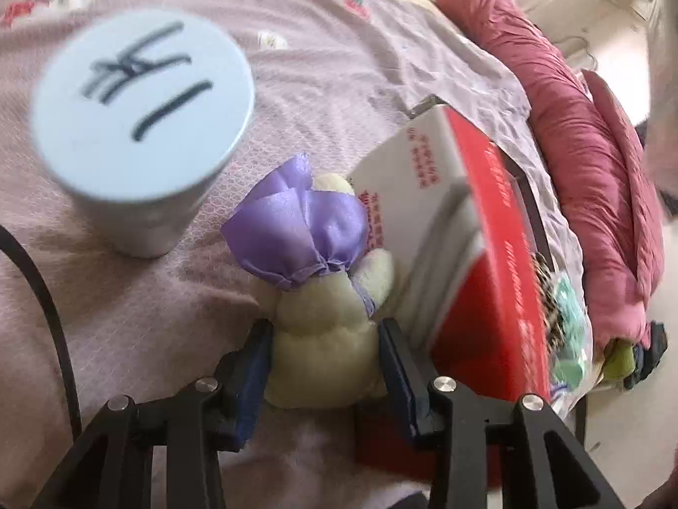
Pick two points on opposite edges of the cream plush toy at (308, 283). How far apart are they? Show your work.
True size: about 5.2 cm
Edge pixels: (256, 298), (393, 261)
Size in pixels = sqrt((393 - 256)^2 + (298 - 261)^2) = 142 px
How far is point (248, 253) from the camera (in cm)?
9.7
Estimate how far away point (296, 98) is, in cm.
20.0
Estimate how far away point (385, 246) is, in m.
0.12
